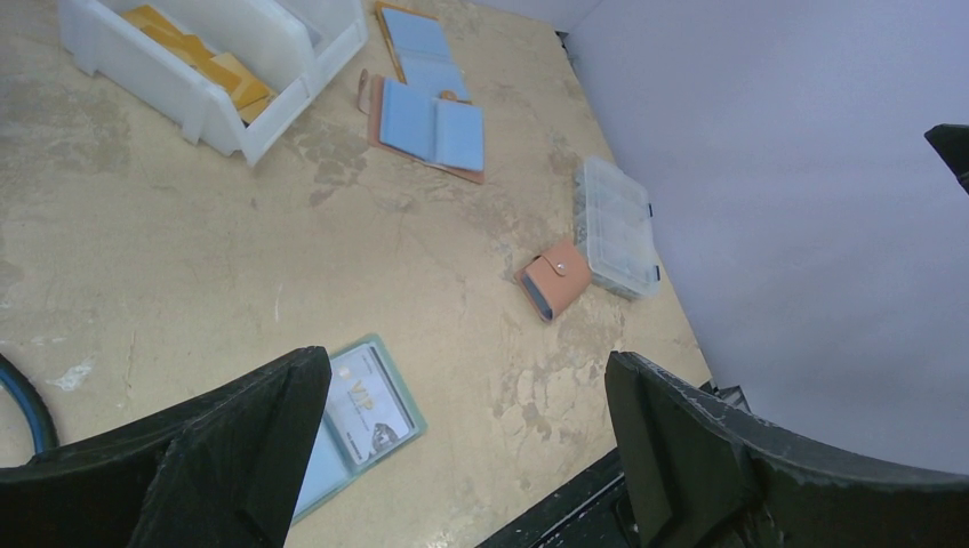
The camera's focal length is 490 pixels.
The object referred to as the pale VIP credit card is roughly 92 millimetres long.
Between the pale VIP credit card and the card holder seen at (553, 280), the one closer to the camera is the pale VIP credit card.
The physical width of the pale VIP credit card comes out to 59 millimetres.
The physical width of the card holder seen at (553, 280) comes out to 72 millimetres.
